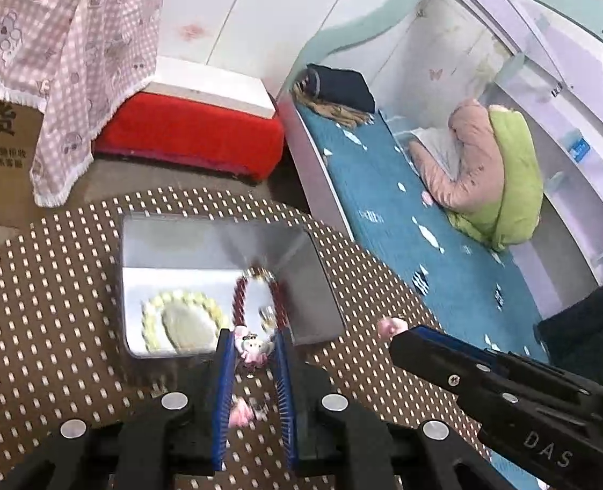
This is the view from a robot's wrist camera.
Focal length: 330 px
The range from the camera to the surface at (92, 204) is 25.7 centimetres.
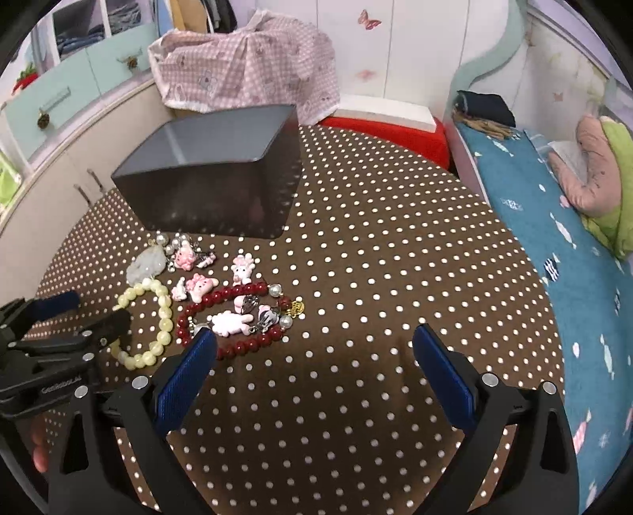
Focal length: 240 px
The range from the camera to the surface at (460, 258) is 16.3 centimetres.
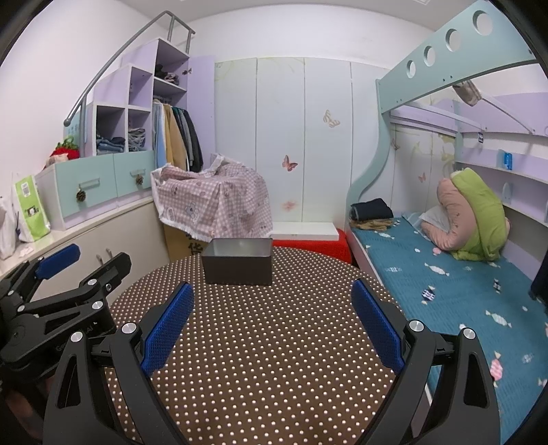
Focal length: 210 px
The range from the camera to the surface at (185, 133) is 142.4 centimetres.
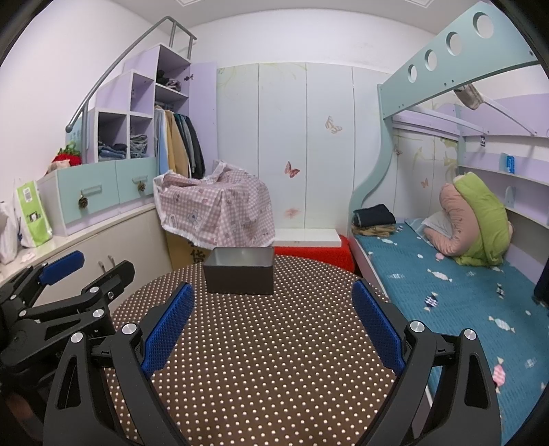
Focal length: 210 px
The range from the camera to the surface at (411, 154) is 148.7 centimetres.
